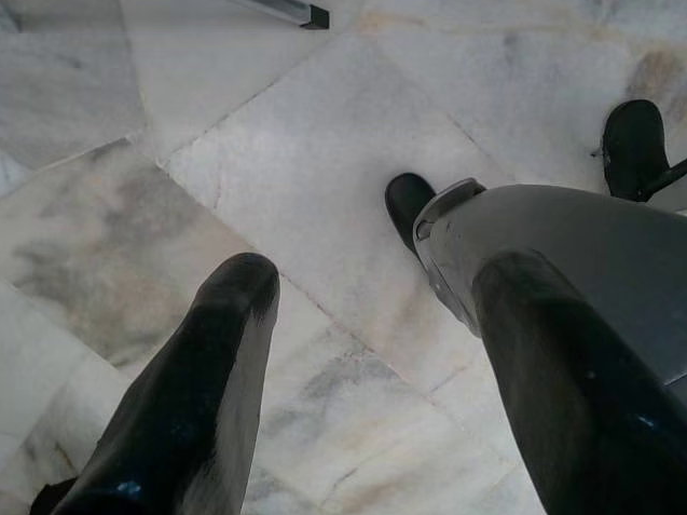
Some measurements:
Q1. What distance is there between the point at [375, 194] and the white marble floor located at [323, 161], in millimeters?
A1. 84 mm

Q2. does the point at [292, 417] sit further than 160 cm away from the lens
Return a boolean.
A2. false

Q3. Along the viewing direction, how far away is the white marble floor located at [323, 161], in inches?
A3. 22.7 in

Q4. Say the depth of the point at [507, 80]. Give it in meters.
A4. 0.549 m

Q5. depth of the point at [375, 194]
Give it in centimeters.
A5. 58.4 cm

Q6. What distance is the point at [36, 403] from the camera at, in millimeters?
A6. 676 mm

